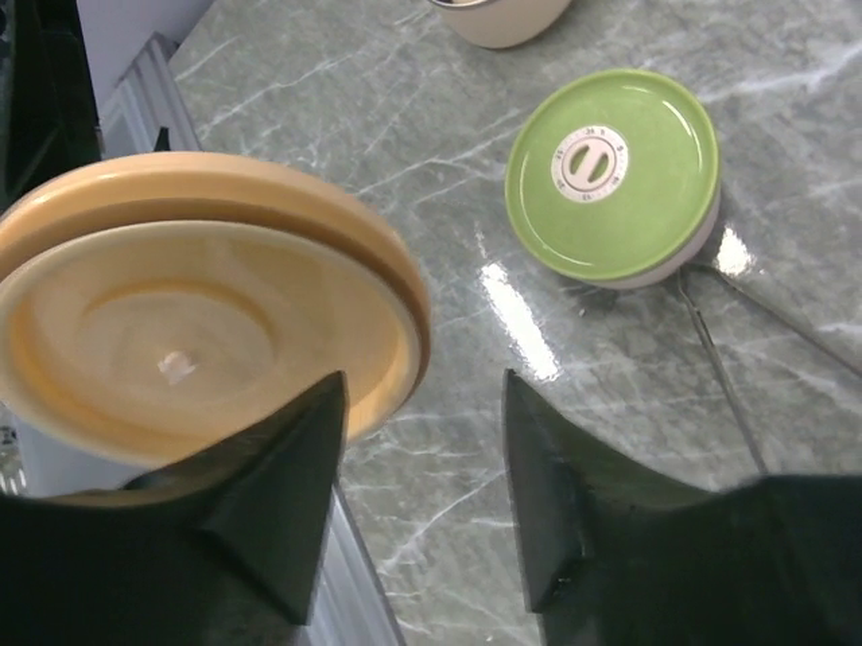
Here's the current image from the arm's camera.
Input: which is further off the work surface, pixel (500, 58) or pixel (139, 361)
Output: pixel (139, 361)
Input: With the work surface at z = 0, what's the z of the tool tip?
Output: 9.2 inches
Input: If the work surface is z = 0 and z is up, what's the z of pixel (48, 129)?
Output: 11.0 inches
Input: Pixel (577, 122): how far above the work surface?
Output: 2.7 inches
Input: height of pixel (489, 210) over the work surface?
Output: 0.0 inches
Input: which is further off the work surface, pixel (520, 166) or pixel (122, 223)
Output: pixel (122, 223)
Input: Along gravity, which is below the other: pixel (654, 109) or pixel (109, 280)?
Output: pixel (654, 109)
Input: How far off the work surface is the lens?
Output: 14.3 inches
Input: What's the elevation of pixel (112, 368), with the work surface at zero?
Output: 11.0 inches
